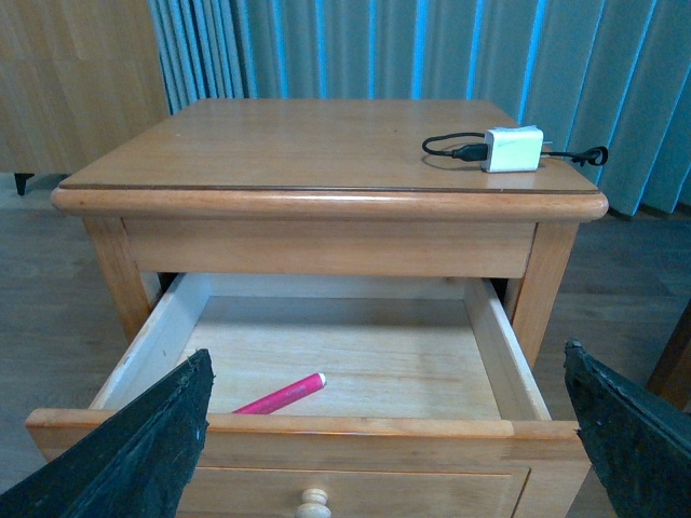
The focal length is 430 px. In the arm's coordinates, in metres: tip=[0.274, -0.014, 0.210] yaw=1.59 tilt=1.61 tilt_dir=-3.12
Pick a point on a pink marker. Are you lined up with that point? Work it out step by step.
Pink marker: at (280, 393)
Spot straight below the gripper: below the picture
Offset right in the picture ≈ -0.079 m
Offset up in the picture ≈ 0.231 m
Picture right, in the arm's axes = (cos(yaw), sin(yaw)) = (cos(1.59), sin(1.59)) = (-0.019, 1.000)
Picture up, in the arm's axes = (-sin(yaw), cos(yaw)) = (-1.000, -0.019)
Move = offset right × picture right + offset up × picture up = -0.079 × (-0.019, 1.000) + 0.231 × (-1.000, -0.019) = (-0.229, -0.083) m
Target = tip + move = (0.274, -0.014) + (-0.229, -0.083) = (0.045, -0.097) m
Length of the move = √((-0.229)² + (-0.083)²) = 0.244 m
Lined up (within 0.02 m)? 0.244 ≥ 0.02, so no
